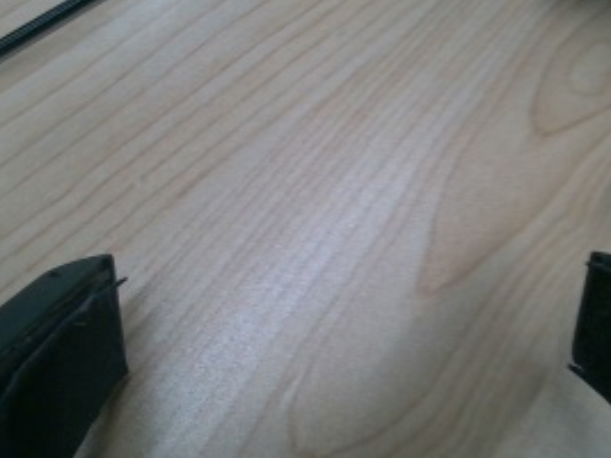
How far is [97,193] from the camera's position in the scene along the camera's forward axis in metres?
0.11

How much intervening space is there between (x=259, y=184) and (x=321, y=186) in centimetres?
1.5

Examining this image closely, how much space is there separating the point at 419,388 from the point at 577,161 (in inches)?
2.91

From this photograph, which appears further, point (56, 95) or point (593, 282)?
point (56, 95)

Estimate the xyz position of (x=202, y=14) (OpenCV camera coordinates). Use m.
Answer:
(-0.029, -0.060, 0.140)

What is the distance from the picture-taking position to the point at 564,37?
0.15 m

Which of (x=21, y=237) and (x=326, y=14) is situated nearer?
(x=21, y=237)

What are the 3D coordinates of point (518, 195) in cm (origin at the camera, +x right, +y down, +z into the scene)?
(5.2, -0.8, 12.3)

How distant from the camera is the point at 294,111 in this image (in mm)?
128

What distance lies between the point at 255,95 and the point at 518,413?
3.77 inches

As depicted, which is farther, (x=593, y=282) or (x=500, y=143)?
(x=500, y=143)

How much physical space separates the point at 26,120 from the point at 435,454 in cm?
11.9

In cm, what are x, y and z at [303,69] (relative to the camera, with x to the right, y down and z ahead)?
(-0.1, -4.2, 13.4)

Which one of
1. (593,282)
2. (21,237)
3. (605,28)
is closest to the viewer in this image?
(593,282)

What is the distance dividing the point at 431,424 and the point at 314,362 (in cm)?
2.6

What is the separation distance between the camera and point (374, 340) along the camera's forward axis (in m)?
0.10

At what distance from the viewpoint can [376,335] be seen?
4.11 inches

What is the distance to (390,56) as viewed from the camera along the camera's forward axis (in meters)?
0.14

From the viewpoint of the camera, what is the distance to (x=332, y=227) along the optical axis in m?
0.11

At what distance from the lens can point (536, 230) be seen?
4.69 inches

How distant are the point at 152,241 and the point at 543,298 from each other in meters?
0.09

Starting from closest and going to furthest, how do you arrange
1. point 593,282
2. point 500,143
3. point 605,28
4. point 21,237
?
point 593,282, point 21,237, point 500,143, point 605,28

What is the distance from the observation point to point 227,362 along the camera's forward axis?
99 millimetres
